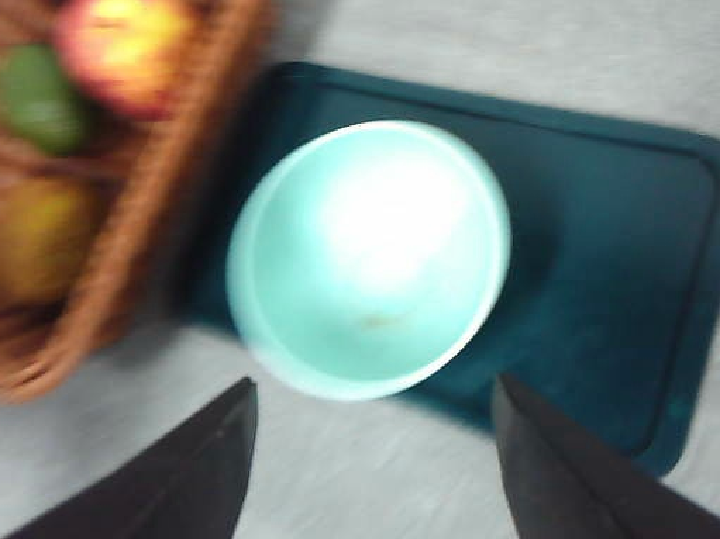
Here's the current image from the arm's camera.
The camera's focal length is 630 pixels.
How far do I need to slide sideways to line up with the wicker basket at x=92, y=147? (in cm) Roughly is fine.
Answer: For the fingers to line up with the wicker basket at x=92, y=147, the hand should shift 17 centimeters to the left.
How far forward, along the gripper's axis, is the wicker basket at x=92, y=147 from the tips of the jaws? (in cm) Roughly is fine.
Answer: The forward distance from the fingertips along the tool axis to the wicker basket at x=92, y=147 is 28 centimeters.
